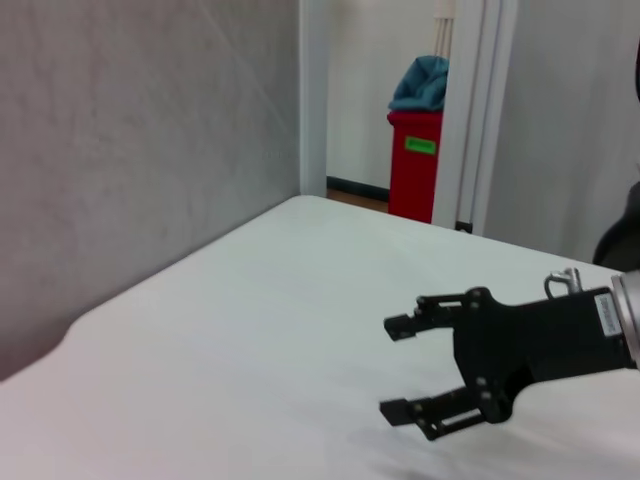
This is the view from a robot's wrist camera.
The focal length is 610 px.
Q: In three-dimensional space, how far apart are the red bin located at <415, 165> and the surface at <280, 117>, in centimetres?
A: 136.2 centimetres
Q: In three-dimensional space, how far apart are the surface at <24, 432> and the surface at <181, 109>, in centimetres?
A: 35.3 centimetres
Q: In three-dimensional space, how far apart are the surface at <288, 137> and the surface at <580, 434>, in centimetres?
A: 54.2 centimetres
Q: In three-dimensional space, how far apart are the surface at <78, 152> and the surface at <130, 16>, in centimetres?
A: 13.3 centimetres
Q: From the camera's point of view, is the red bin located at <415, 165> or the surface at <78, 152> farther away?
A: the red bin located at <415, 165>
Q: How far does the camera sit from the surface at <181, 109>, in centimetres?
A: 64.2 centimetres
